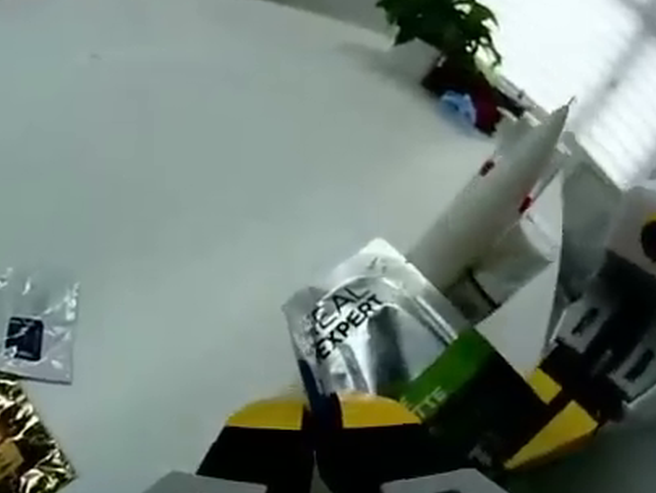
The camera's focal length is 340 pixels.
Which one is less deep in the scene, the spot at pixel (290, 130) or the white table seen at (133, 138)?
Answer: the white table seen at (133, 138)
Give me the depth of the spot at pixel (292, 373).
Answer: 184 mm
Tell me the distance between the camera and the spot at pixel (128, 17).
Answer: 440 mm
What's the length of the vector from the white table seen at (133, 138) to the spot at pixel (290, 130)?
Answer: 174 mm
